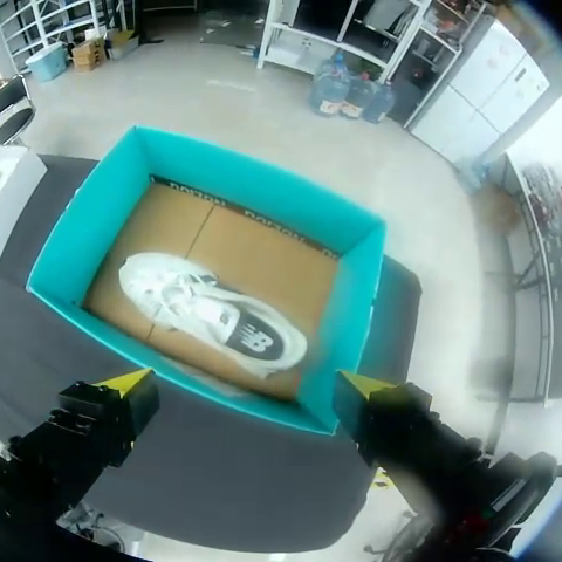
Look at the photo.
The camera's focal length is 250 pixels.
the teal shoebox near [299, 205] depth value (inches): 13.8
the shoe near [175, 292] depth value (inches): 12.2
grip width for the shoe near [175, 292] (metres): 0.075
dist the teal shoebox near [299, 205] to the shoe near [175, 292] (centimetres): 21.6
